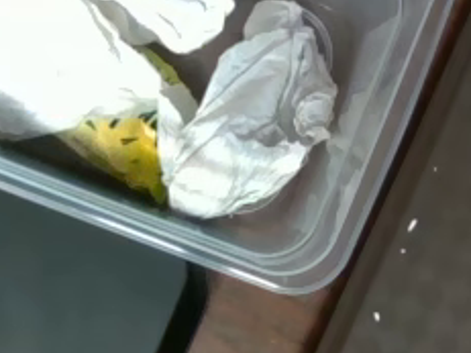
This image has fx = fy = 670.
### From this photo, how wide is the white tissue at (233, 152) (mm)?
49 mm

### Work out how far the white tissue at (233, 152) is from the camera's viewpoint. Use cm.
25.9 cm

